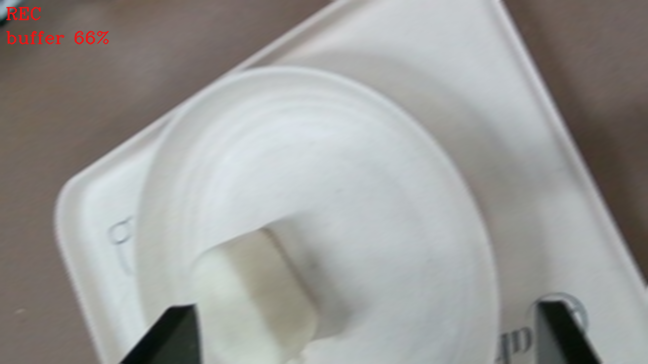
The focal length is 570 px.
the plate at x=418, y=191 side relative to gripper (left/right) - Right.
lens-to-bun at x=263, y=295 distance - 10 inches.
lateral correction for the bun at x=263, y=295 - Left.
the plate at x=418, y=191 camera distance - 10 inches.
